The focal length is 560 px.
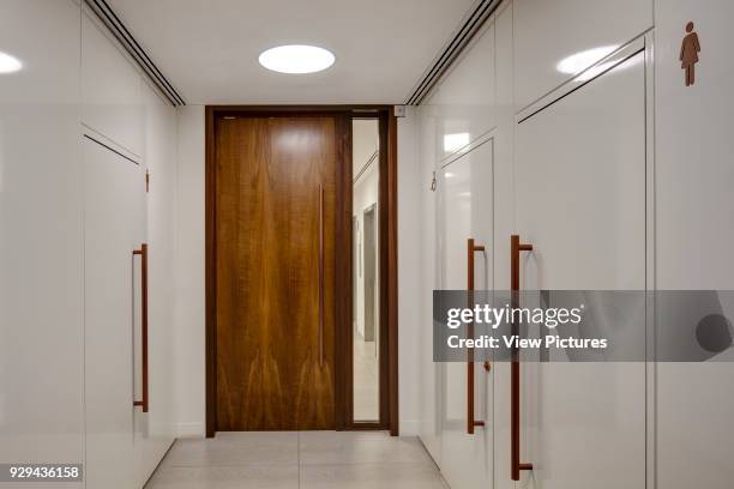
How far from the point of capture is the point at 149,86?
10.7ft

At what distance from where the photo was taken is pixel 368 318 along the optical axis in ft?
13.7

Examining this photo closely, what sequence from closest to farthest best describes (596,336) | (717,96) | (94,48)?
(717,96)
(596,336)
(94,48)

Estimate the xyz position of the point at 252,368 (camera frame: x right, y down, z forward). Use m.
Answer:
(-0.84, 0.91, 4.11)

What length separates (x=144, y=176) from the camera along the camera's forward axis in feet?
10.3

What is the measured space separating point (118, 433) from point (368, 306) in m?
2.01

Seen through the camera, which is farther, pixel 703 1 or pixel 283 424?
pixel 283 424

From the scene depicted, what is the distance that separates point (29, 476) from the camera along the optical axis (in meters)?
1.72

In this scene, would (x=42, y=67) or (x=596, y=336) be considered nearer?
(x=596, y=336)

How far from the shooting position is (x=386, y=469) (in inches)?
135

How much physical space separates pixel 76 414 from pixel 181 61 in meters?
1.91

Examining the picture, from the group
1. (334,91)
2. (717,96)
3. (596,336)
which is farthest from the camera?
(334,91)

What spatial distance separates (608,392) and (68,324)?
1823 millimetres

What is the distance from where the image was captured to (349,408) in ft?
13.6

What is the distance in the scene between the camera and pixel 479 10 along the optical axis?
2.44 meters

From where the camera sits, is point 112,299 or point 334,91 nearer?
point 112,299

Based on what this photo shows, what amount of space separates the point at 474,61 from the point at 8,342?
2.20 m

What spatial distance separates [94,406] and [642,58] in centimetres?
231

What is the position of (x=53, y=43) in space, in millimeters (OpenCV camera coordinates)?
(-1089, -698, 1939)

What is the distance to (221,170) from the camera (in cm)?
411

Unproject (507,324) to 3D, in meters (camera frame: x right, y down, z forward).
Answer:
(0.56, 0.31, 2.20)

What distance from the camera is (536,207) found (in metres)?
1.92

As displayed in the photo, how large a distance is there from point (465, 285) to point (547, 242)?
3.39ft
